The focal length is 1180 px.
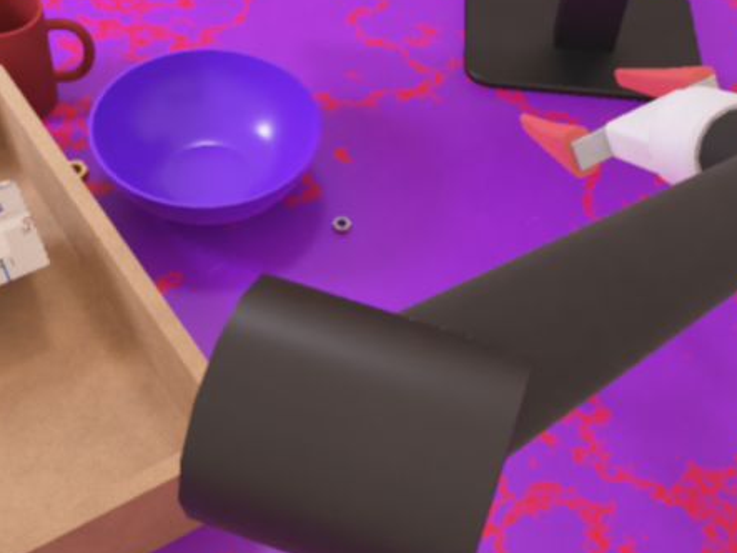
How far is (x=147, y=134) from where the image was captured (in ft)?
3.201

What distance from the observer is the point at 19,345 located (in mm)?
849

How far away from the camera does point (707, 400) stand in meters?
0.861

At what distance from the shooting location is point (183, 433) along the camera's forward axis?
811mm

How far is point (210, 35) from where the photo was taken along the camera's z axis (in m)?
1.088

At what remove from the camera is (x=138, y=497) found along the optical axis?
2.297ft

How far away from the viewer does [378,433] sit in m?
0.268

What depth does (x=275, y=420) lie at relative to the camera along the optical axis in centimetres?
27.0

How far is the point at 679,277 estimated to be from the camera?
403mm
